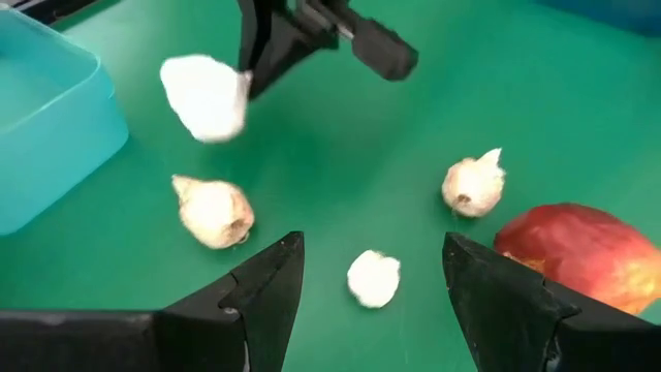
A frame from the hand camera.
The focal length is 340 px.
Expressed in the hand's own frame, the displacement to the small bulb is 1 inch right, 2 inches down and 3 inches forward.
